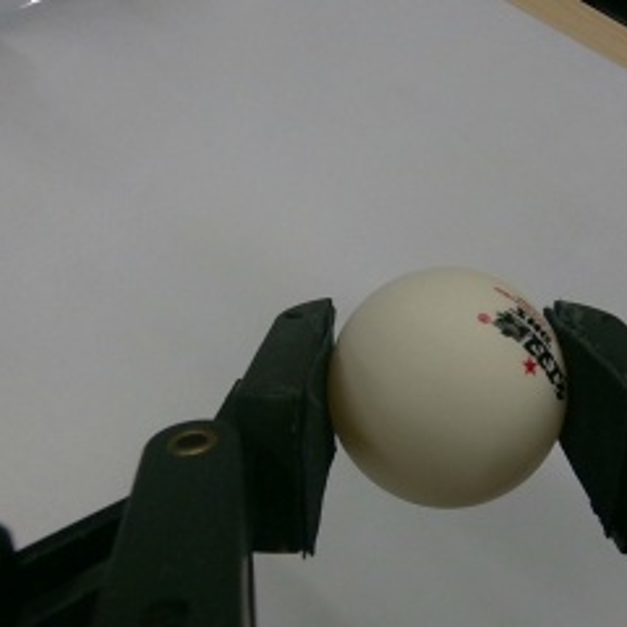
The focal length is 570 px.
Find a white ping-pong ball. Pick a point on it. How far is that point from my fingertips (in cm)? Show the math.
Where the fingertips would meet: pixel (441, 346), depth ≈ 11.2 cm
White ping-pong ball: pixel (445, 367), depth ≈ 8.0 cm
Ahead = object depth − fingertip depth = 8.0 − 11.2 = -3.2 cm
Right of the fingertips ≈ -0.2 cm
Down from the fingertips ≈ 0.1 cm
Straight-line distance = √(ahead² + right² + down²) = √((-3.2)² + (-0.2)² + 0.1²) = 3.2 cm
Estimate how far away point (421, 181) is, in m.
0.267
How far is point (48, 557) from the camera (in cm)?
6.2
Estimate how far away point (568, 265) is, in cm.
25.4
